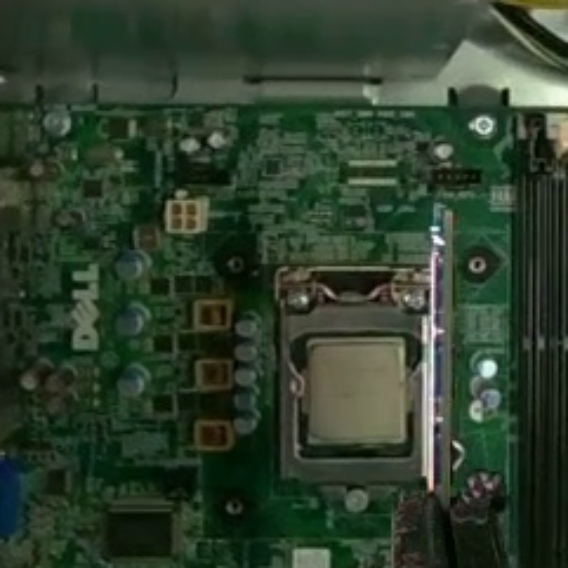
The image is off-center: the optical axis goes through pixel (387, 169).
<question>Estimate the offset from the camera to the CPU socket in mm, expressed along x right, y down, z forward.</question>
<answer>[-9, 75, 284]</answer>
